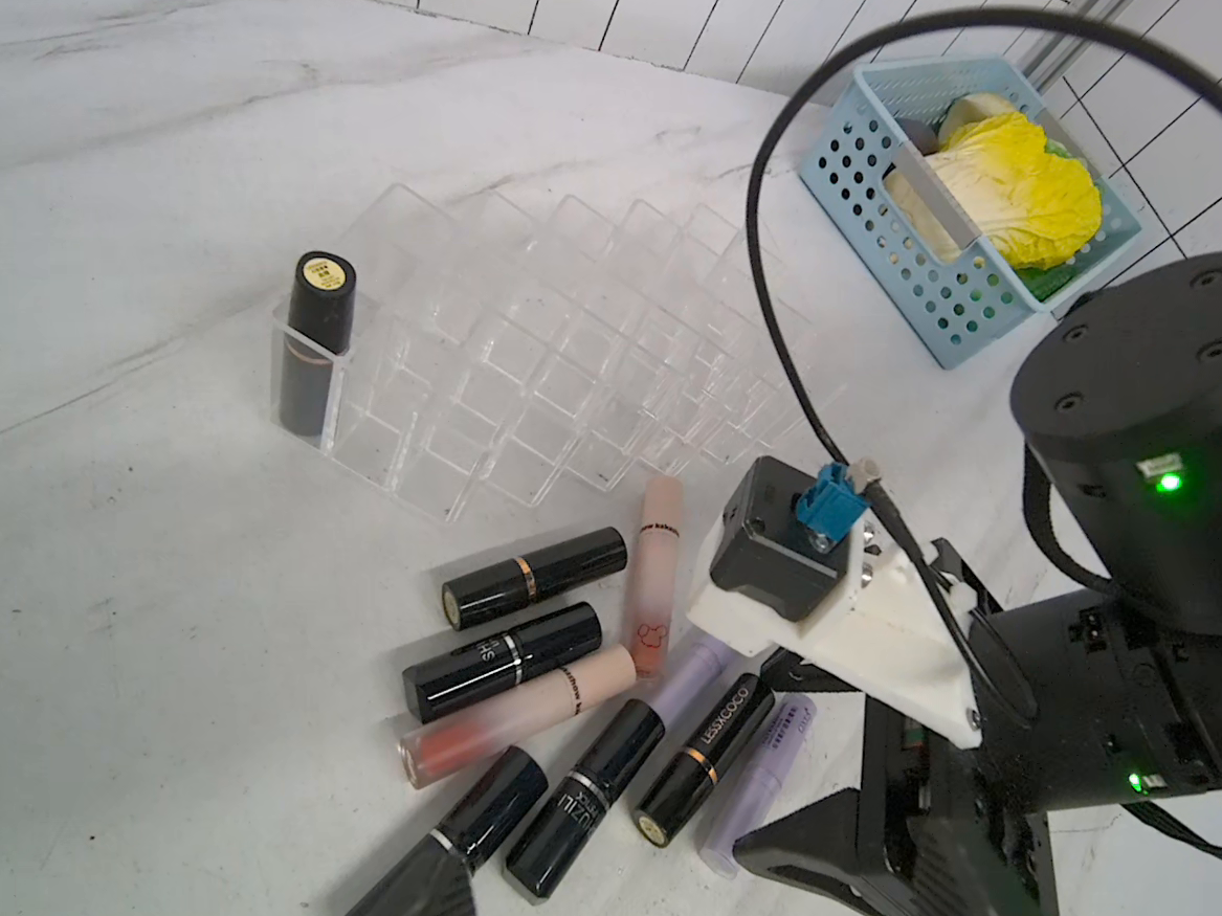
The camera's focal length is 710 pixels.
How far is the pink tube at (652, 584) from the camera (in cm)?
32.0
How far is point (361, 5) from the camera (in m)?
0.403
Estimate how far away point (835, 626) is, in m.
0.196
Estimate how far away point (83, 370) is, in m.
0.256
